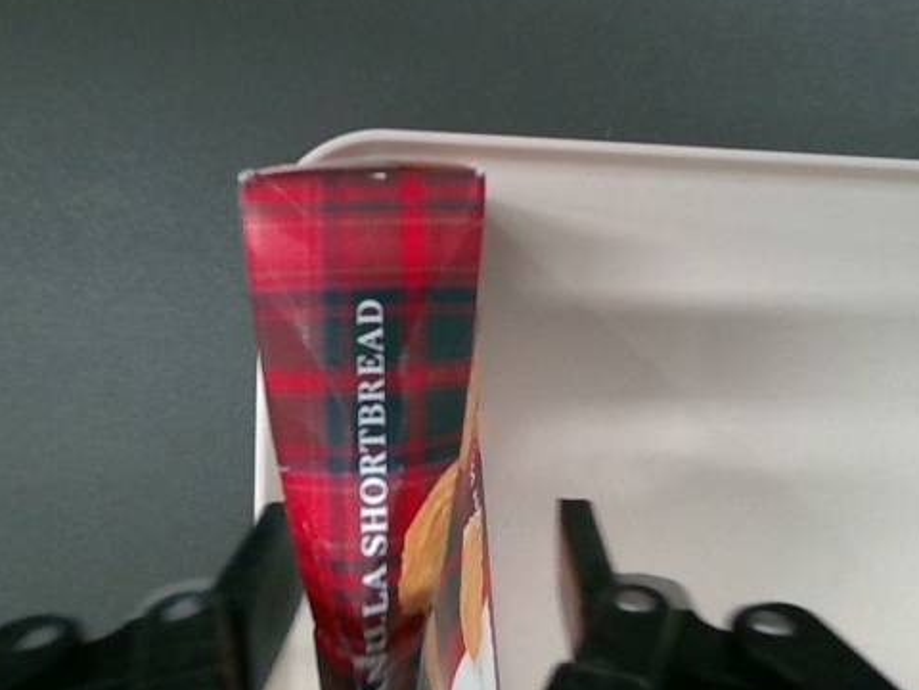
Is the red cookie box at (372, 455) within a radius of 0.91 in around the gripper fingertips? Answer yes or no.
No
